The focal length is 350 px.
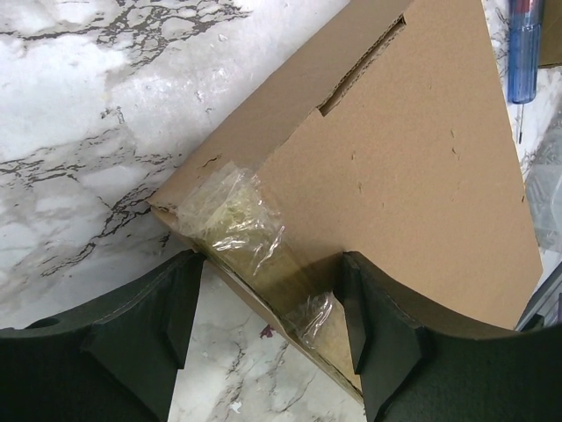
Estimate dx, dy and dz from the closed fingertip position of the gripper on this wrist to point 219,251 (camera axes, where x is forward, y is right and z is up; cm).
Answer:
(-3.9, -1.4, 0.7)

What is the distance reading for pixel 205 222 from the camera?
109 mm

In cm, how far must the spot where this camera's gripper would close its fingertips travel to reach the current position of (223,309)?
5.2

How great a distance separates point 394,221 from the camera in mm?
159

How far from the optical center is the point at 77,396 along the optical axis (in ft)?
0.209

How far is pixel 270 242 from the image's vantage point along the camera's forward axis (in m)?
0.122

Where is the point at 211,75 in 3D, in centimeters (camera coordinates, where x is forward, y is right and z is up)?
(15.8, -3.4, 6.5)

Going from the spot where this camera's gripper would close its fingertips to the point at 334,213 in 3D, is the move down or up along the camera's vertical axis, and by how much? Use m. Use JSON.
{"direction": "up", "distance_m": 0.020}

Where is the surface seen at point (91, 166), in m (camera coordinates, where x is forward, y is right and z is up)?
(0.136, -0.077, 0.019)

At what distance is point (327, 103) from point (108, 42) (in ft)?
0.289

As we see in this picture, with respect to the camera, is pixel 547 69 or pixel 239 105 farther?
pixel 547 69

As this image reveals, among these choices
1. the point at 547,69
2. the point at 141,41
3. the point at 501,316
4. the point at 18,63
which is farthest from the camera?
the point at 547,69

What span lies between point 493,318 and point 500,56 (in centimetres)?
23.7

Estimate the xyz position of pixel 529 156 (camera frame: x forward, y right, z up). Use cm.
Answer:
(38.9, 28.0, 6.8)

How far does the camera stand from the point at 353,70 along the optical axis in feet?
0.428

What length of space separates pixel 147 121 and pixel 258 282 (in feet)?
0.274

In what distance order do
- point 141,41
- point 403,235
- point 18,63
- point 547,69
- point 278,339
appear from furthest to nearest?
point 547,69 > point 278,339 > point 403,235 > point 141,41 > point 18,63

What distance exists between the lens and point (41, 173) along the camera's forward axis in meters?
0.127

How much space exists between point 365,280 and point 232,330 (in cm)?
10.7

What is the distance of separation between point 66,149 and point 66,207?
22 mm

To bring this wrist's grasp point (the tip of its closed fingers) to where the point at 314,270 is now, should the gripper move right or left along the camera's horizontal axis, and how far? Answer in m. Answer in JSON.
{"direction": "right", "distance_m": 0.019}

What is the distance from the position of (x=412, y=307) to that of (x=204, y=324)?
12.3cm

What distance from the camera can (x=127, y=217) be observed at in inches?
5.80

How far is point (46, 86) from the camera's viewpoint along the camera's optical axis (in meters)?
0.123

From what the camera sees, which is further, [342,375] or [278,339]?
[278,339]

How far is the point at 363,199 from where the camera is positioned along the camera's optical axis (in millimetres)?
145

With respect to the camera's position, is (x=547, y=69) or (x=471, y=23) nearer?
(x=471, y=23)
